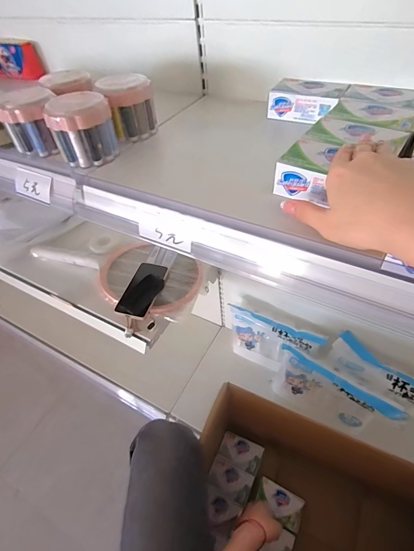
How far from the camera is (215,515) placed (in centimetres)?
66.1

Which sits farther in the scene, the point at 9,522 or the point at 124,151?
the point at 9,522

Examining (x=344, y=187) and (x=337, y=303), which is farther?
(x=337, y=303)

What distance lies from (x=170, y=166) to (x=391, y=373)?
27.86 inches

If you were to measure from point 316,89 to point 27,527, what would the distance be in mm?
1347

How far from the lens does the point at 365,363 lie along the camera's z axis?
0.786 metres

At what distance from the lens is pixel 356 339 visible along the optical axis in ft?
2.657

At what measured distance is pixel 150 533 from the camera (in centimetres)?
43.9

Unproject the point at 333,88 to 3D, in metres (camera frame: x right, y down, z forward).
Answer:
(0.176, -0.260, 0.435)

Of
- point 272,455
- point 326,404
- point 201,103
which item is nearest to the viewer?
point 201,103

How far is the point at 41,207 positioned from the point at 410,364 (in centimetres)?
107.8

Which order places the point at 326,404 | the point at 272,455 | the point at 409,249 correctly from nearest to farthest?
1. the point at 409,249
2. the point at 272,455
3. the point at 326,404

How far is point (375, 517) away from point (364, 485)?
0.189ft

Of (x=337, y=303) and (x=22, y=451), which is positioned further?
(x=22, y=451)

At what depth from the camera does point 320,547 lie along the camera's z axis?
65.3 cm

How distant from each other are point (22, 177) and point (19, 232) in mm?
544

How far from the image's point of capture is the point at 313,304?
2.779ft

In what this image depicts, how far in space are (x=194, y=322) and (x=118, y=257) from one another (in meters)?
0.447

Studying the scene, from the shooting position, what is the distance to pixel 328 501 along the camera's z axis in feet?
2.281

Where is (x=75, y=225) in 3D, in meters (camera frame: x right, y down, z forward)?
(-0.414, -0.159, 0.988)

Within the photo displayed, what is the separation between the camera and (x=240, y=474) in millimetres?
715

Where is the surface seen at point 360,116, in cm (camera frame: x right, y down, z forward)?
(18.2, -18.8, 37.1)

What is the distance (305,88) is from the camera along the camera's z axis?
0.449 m
